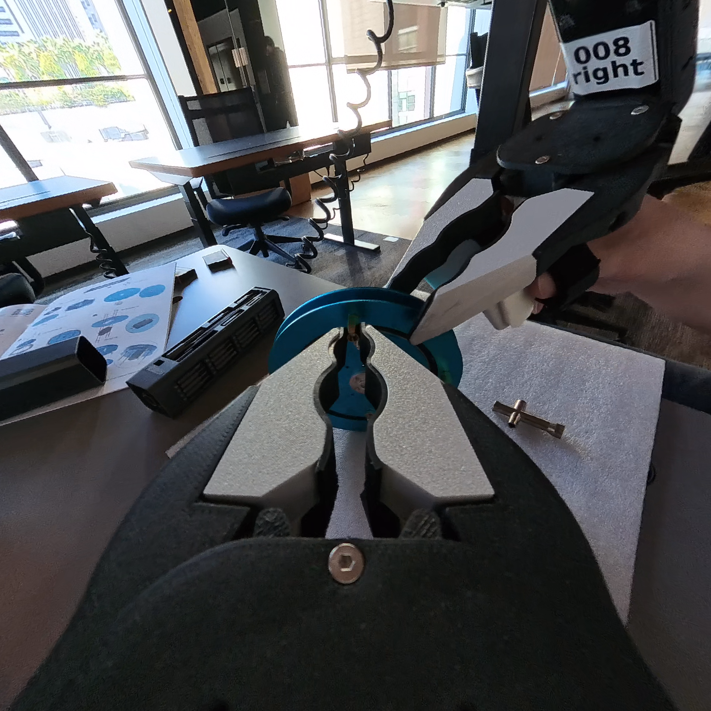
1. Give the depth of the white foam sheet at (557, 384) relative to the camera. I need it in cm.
It's roughly 24.2cm from the lens.
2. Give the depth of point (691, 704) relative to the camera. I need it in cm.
It's roughly 11.9cm from the lens.
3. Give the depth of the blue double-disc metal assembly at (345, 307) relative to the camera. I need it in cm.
It's roughly 15.2cm from the lens.
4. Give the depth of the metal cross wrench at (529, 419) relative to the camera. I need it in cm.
It's roughly 21.2cm from the lens.
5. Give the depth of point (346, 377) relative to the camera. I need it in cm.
It's roughly 18.7cm from the lens.
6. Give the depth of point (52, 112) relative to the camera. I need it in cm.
It's roughly 223.9cm from the lens.
